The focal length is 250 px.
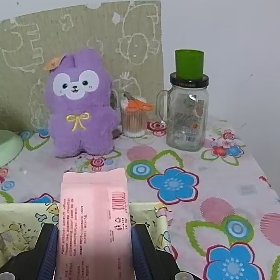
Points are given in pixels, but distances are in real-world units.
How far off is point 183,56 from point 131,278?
378 millimetres

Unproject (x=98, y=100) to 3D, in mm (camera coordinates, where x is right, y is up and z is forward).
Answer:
(-76, 74, 458)

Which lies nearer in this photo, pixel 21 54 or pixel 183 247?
pixel 183 247

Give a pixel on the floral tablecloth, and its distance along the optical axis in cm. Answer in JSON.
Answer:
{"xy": [236, 226], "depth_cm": 31.2}

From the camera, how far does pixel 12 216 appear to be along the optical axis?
8.47 inches

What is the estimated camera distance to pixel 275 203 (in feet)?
1.14

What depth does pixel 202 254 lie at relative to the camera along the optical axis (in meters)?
0.28

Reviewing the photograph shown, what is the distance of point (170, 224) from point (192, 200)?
0.06m

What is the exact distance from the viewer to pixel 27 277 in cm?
6.8

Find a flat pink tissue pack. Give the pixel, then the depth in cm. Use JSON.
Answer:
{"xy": [94, 247], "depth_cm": 10.7}

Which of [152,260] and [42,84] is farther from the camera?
[42,84]

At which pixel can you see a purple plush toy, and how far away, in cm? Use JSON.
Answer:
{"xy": [82, 103], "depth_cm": 44.4}

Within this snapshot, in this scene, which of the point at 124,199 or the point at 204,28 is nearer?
the point at 124,199

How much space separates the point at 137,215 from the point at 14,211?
0.12 meters

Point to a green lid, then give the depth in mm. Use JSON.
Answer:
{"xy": [189, 65], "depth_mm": 408}

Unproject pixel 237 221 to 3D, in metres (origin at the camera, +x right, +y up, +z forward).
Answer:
(0.142, -0.109, 0.321)

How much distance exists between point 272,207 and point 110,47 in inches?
17.15

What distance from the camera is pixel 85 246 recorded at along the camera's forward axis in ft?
0.35

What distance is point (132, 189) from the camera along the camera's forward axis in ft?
1.26

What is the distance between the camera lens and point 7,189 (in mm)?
385

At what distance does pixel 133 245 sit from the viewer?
10.7 cm
